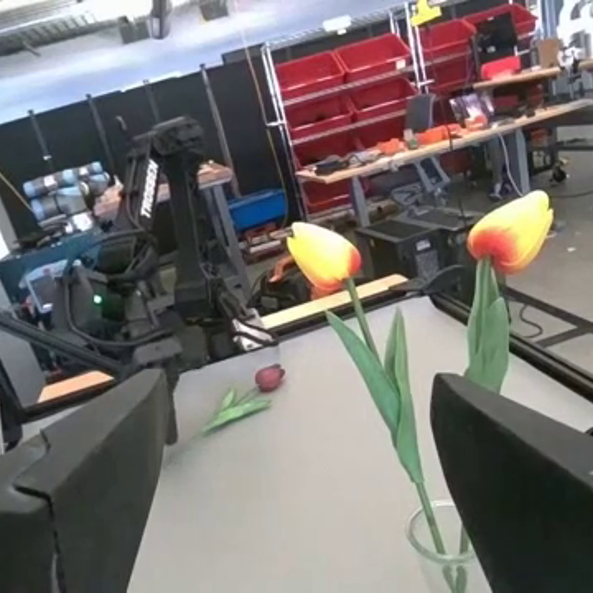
> Which direction, left or right, aligns the end effector with the broad green leaf at pixel (378,384)?
right
> Does the yellow tulip at pixel (506,239) lie on the left-hand or right-hand side of the gripper?
right
> How far is the yellow tulip at pixel (506,239) from where the picture was taken (millimeters)?
261
> Distance from the jaw tips to the broad green leaf at pixel (378,384) along the approach axis (millimeters)?
181
